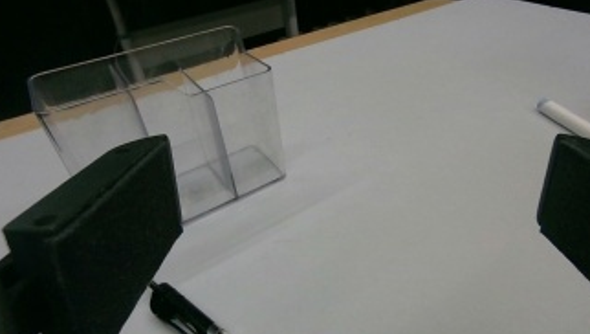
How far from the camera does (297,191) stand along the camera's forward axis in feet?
0.952

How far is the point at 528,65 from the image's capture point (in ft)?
1.356

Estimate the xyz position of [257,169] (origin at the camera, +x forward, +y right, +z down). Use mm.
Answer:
(287, -26, 2)

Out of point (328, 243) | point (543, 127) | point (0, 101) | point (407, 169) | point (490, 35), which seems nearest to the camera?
point (328, 243)

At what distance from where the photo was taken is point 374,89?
16.15 inches

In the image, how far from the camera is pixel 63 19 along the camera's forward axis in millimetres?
1629

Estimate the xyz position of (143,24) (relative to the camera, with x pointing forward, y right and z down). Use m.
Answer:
(1.784, -0.648, -0.614)

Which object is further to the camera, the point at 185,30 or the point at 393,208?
the point at 185,30

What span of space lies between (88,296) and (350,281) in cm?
17.3

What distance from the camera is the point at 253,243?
25.6 cm

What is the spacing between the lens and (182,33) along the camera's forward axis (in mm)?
1770

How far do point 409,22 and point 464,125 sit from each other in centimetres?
30.2

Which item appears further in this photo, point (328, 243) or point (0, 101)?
point (0, 101)

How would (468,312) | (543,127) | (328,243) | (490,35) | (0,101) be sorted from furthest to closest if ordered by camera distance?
(0,101), (490,35), (543,127), (328,243), (468,312)

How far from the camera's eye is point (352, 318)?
203 millimetres

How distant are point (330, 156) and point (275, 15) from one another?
1787mm

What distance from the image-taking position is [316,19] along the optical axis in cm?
252.0

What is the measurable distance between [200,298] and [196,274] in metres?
0.018

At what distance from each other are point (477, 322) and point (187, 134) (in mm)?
191

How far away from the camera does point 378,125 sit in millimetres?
351

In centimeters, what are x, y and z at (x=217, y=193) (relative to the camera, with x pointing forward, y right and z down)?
(27.9, -5.3, 1.8)

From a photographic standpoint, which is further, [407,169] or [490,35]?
[490,35]

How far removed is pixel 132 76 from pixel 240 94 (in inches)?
3.04
